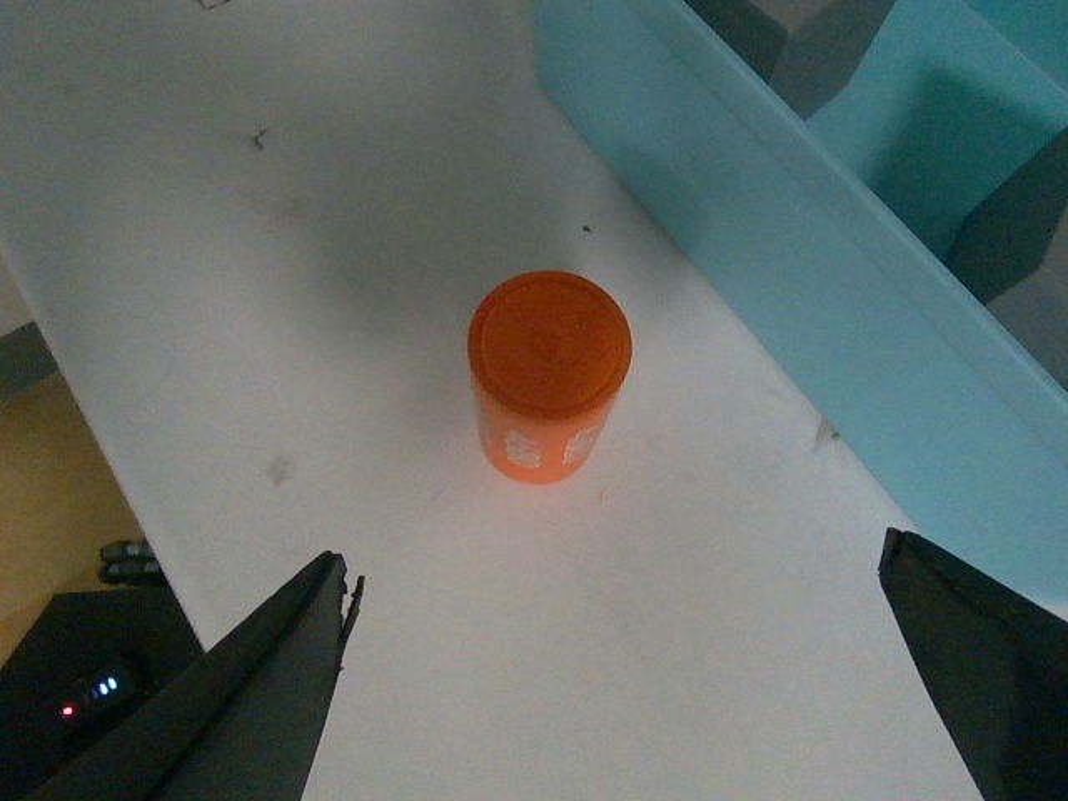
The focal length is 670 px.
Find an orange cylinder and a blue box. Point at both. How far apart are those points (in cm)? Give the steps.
Orange cylinder: at (551, 334), depth ≈ 17.8 cm
Blue box: at (947, 409), depth ≈ 19.2 cm
Gap in the image plane ≈ 11.7 cm
Depth gap = 19.2 − 17.8 = 1.4 cm
Straight-line distance = √(gap in the image plane² + depth gap²) = √(11.7² + 1.4²) = 11.8 cm
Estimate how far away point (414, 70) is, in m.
0.31
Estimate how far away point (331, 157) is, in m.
0.29
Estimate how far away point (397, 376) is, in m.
0.26
